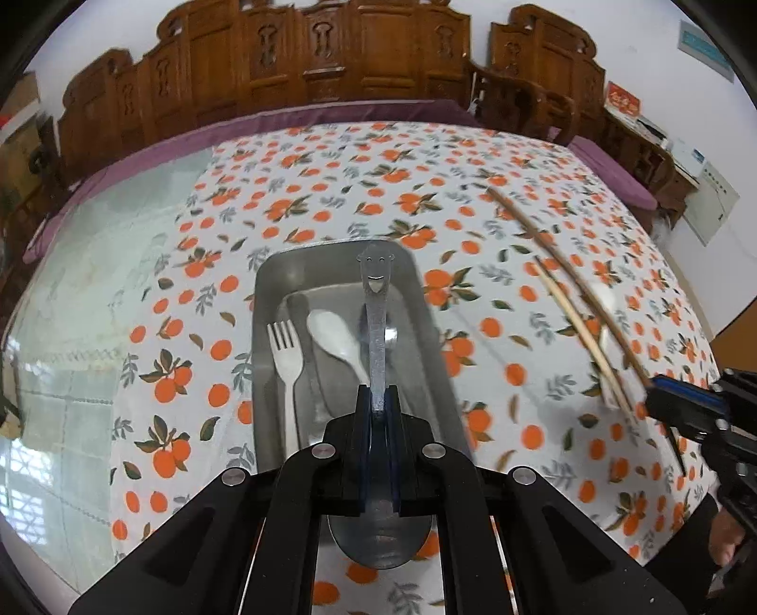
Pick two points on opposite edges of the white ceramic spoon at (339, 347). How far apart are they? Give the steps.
Real size ~ 2.2 cm
Edge pixels: (332, 355), (352, 335)
Apparent size = sqrt((352 - 332)**2 + (355 - 335)**2) = 28 px
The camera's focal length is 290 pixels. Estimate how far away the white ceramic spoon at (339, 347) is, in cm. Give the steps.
Distance from the camera = focal length * real size / apparent size = 290 * 2.2 / 28 = 22.8 cm
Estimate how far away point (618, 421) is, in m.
0.201
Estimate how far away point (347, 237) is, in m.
0.307
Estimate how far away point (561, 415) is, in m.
0.209
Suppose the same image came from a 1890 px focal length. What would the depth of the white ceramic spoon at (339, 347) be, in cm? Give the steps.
Distance from the camera = focal length * real size / apparent size = 1890 * 2.2 / 28 = 148.5 cm
